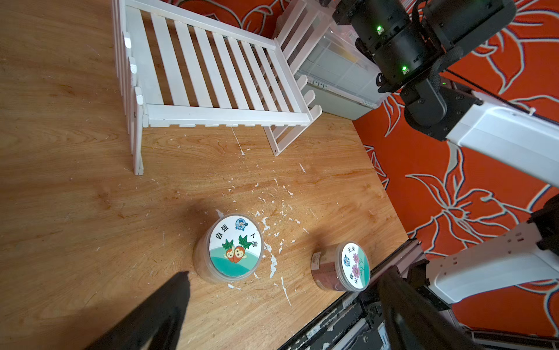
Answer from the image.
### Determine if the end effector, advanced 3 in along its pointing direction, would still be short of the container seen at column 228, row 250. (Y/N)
Y

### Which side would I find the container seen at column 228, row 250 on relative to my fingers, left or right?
Left

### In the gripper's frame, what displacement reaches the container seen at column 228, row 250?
Left 2.8 in; down 4.7 in; forward 4.9 in

